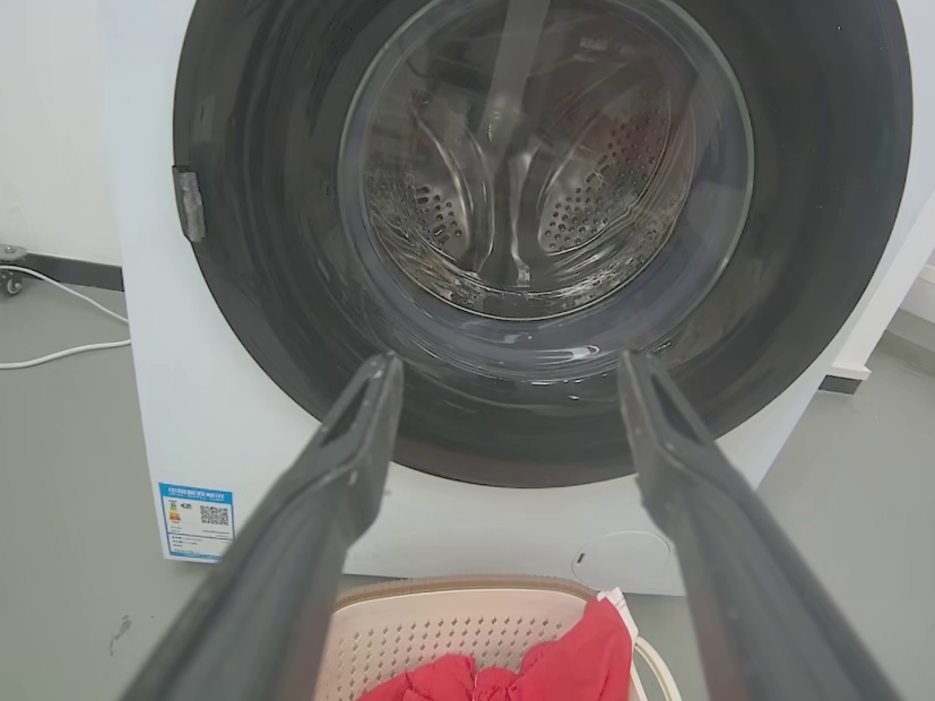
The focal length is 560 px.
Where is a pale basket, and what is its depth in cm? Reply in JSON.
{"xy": [407, 621], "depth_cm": 50.7}
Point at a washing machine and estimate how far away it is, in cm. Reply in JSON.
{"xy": [498, 161], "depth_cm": 45.6}
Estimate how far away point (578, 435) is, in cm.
48.1
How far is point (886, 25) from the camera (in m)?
0.324
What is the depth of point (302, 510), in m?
0.074
